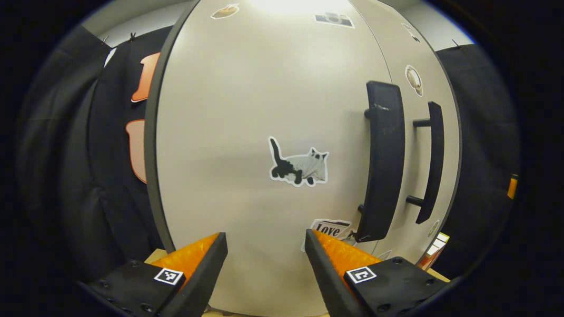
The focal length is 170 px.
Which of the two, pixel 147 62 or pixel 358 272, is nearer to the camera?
pixel 358 272

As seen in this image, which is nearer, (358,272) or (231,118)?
(358,272)

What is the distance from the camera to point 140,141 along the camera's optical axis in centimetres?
51.2

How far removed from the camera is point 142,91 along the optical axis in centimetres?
49.2

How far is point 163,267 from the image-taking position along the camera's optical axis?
0.061 m

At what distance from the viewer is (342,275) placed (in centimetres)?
7.0

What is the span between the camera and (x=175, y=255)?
8.2cm

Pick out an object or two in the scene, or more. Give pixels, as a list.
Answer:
- handle (383, 161)

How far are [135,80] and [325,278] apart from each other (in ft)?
3.179

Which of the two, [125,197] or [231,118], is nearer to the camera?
[231,118]

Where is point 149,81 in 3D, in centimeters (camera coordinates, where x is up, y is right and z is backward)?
(39.7, -57.6, -49.6)

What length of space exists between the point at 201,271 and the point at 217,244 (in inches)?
1.82

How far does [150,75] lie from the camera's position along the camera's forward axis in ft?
1.631

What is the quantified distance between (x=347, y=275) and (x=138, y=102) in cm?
85.7

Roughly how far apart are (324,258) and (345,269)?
2.1cm

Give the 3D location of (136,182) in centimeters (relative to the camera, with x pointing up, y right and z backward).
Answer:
(-12.5, -65.1, -54.4)

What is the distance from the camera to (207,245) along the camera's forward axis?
112mm

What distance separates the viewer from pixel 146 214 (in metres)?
0.577
